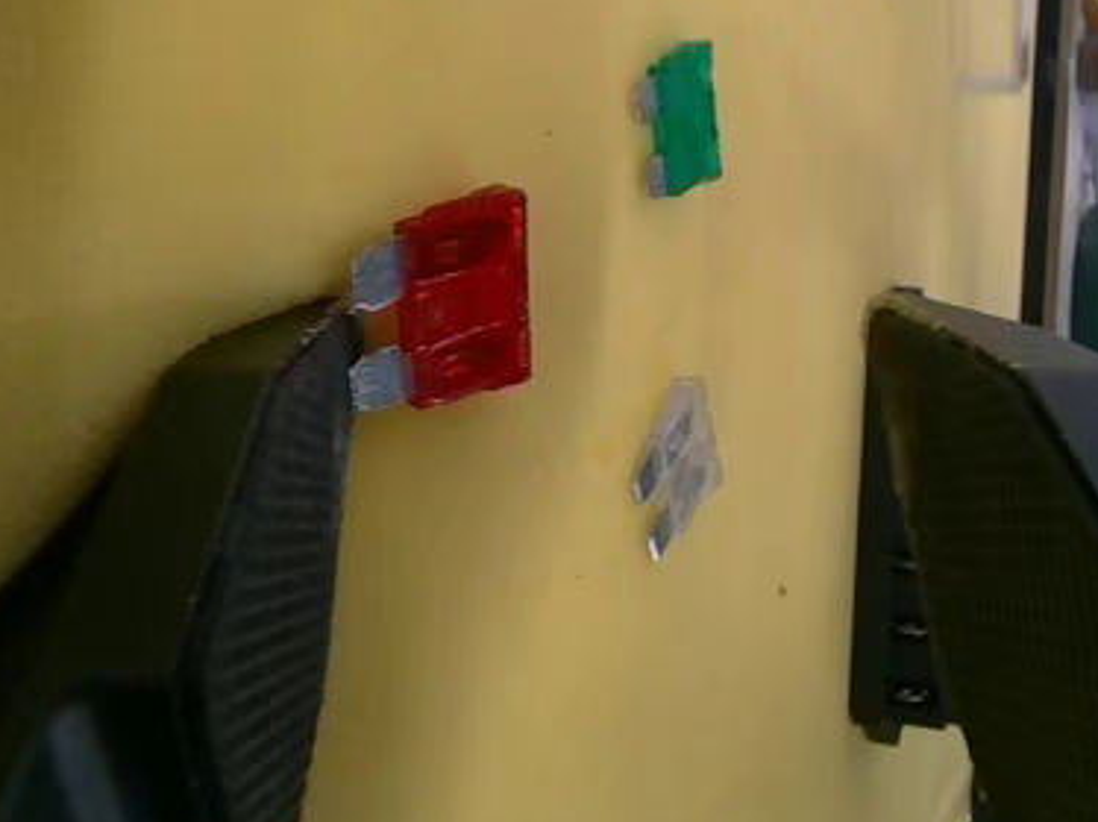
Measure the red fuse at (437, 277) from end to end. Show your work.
True span ≈ 1.7 cm
Endpoints: (436, 205), (441, 402)
Span in pixels = √((441 − 436)² + (402 − 205)²) = 197 px
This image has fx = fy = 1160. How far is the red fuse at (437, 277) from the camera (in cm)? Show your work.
Depth = focal length × true span / span in pixels = 1160 × 1.7 / 197 = 10.0 cm
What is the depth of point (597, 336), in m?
0.136
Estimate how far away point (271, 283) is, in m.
0.089
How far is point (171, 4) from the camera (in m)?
0.079
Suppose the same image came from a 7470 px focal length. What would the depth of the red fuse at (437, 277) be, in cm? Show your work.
Depth = focal length × true span / span in pixels = 7470 × 1.7 / 197 = 64.5 cm
